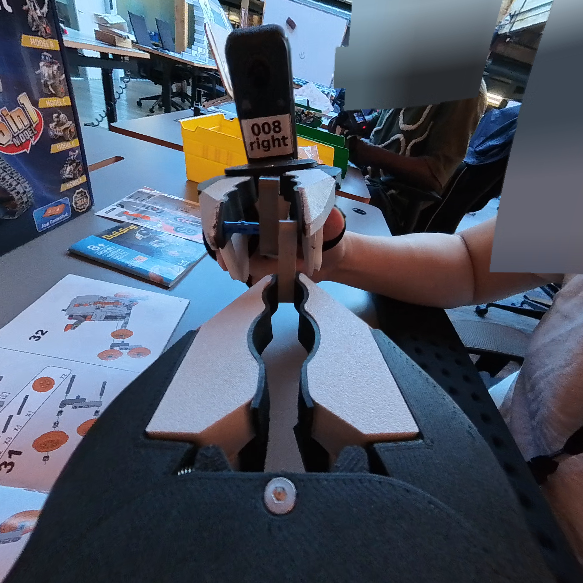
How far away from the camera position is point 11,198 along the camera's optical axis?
27.7cm

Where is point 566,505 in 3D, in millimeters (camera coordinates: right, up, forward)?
(223, -173, 221)

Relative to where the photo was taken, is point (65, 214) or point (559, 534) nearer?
point (559, 534)

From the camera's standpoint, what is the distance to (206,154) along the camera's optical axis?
0.530 m

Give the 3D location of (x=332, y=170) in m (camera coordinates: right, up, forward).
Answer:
(0.027, 0.079, 0.187)

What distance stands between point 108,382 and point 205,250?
0.692 ft

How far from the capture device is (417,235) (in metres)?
0.359

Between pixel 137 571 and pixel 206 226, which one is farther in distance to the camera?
pixel 206 226

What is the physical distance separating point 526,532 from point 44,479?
0.726 ft

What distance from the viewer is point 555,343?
268mm

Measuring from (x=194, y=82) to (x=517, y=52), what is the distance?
5.500 meters

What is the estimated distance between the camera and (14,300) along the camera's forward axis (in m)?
0.245

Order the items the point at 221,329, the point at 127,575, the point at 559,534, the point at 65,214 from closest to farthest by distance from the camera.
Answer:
the point at 127,575 → the point at 221,329 → the point at 559,534 → the point at 65,214

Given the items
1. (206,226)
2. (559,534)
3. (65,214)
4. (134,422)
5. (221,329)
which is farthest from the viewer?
(65,214)

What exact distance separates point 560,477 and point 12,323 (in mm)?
475

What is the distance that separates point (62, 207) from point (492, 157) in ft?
4.325

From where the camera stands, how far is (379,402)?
0.230 feet

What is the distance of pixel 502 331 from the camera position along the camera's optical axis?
0.577 metres

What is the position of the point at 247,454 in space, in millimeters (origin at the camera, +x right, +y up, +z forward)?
(-31, -116, 193)

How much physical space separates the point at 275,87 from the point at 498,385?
432 millimetres

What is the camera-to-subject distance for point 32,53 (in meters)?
0.266

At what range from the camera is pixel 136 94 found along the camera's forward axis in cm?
425.2

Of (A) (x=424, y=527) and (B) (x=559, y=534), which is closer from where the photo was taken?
(A) (x=424, y=527)
